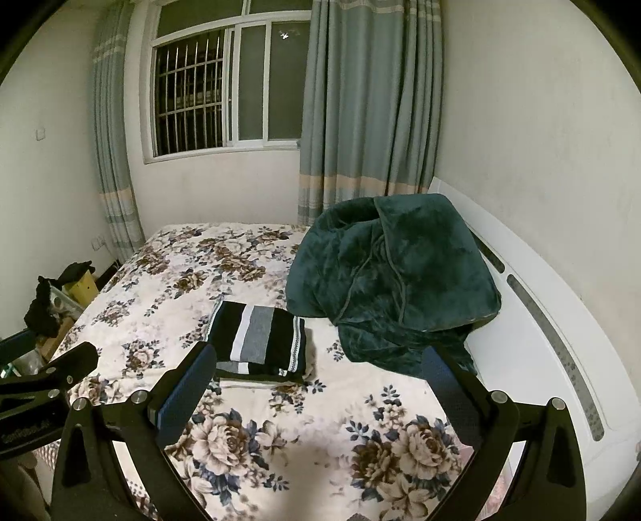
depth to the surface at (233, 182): 1.68 meters
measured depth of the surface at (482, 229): 0.91 meters
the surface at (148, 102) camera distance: 1.32 meters
